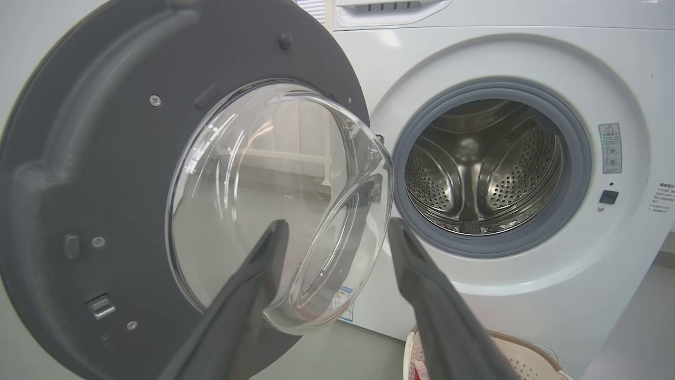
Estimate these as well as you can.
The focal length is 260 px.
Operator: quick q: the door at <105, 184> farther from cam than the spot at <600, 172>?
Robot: no
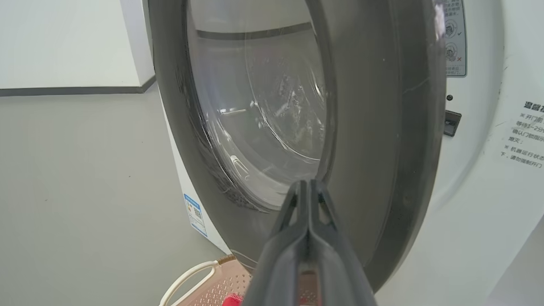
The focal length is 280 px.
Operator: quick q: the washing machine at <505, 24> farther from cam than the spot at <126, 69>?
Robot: no
